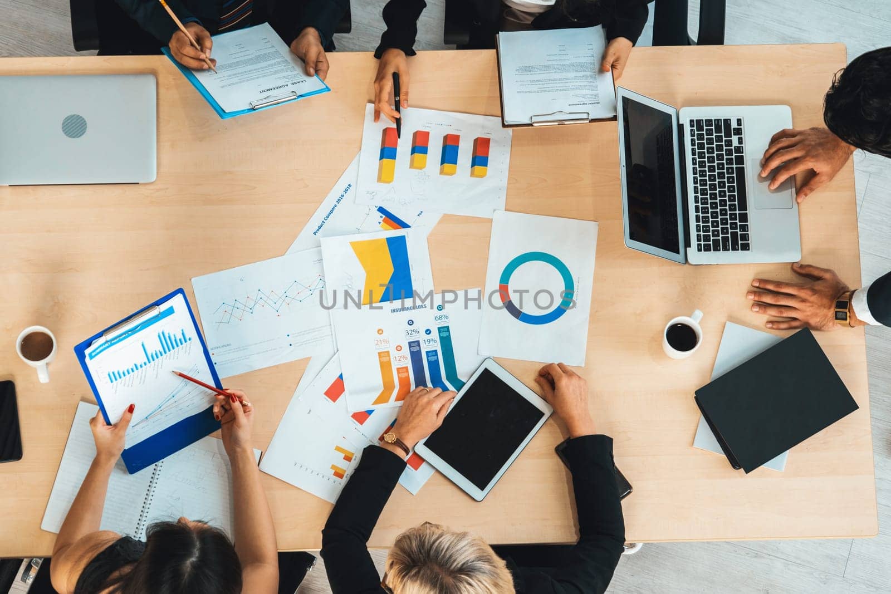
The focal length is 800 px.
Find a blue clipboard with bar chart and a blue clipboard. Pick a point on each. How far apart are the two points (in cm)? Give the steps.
Blue clipboard with bar chart: at (152, 379), depth ≈ 152.5 cm
Blue clipboard: at (172, 432), depth ≈ 155.1 cm
Difference in the image plane ≈ 10.8 cm
Depth difference = 155.1 − 152.5 = 2.6 cm
Total distance = √(difference in the image plane² + depth difference²) = √(10.8² + 2.6²) = 11.1 cm
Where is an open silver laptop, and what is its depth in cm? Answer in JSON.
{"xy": [704, 182], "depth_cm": 165.1}
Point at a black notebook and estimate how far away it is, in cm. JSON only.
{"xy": [774, 401], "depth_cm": 157.6}
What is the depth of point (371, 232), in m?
1.653
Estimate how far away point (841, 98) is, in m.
1.516
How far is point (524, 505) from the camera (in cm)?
157.1
